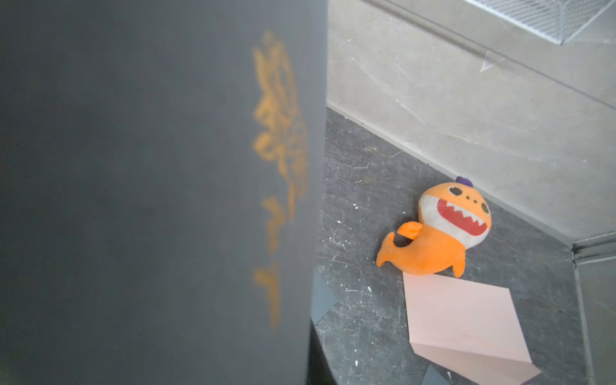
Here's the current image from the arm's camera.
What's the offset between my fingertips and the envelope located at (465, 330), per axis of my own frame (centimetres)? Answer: right 28.9 cm; down 27.6 cm; forward 17.3 cm
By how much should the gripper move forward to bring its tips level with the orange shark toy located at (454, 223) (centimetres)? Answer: ~24.8 cm
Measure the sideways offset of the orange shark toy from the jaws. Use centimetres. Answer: right 26.8 cm
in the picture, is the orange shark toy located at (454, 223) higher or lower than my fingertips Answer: higher
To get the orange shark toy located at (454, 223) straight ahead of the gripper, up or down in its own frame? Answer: down
